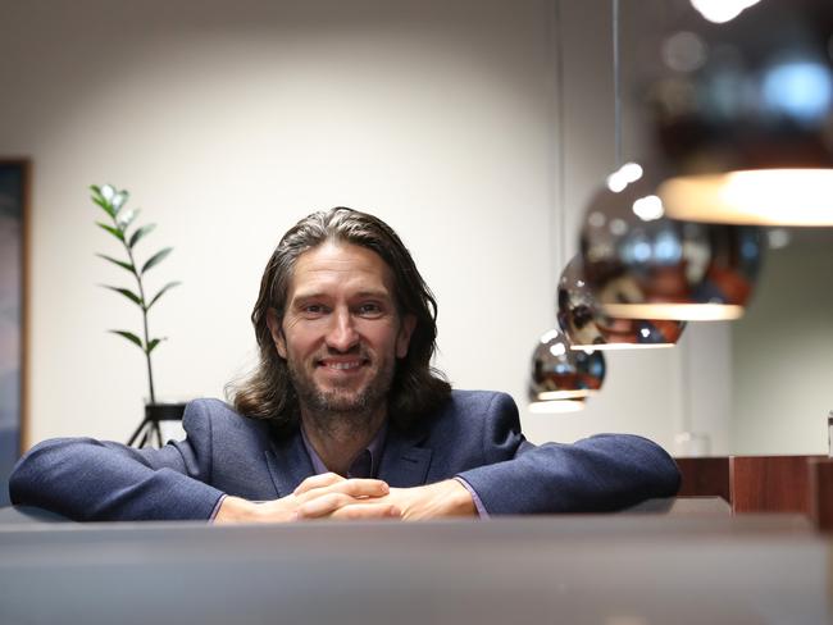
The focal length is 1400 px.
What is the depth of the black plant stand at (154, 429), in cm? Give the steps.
Opposite edges: (127, 444), (186, 403)
Actual span ≈ 22.8 cm
Span in pixels = √((186 − 127)² + (444 − 403)²) = 72 px
Distance = focal length × actual span ÷ span in pixels = 1400 × 22.8 ÷ 72 = 443.3 cm
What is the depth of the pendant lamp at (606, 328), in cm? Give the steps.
Opposite edges: (561, 273), (677, 343)
Actual span ≈ 28.2 cm
Span in pixels = √((677 − 561)² + (343 − 273)²) = 135 px
Distance = focal length × actual span ÷ span in pixels = 1400 × 28.2 ÷ 135 = 292.4 cm
